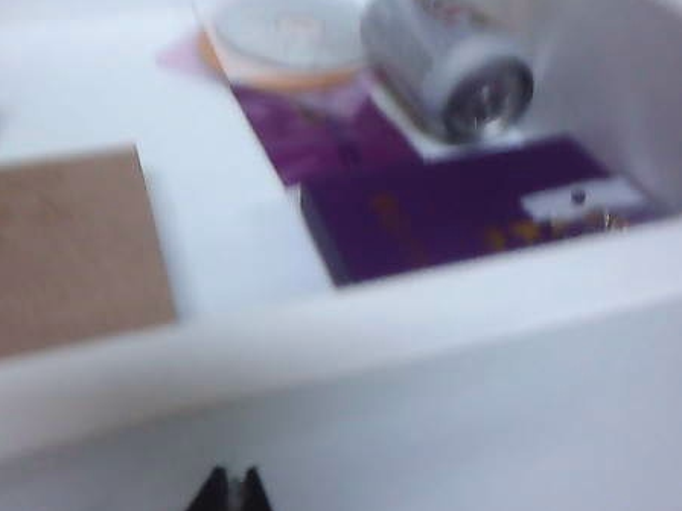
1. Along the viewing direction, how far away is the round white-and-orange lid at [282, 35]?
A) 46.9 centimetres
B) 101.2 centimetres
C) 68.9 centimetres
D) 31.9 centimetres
A
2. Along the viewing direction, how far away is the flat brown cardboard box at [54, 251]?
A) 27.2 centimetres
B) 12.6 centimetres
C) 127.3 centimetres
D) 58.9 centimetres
A
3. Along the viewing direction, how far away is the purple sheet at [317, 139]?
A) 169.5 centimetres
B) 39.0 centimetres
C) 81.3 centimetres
B
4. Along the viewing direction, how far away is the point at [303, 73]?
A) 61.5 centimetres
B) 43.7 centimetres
B
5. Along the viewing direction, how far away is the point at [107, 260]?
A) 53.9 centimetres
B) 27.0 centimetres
B
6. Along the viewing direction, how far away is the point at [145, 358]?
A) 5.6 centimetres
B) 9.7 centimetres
B
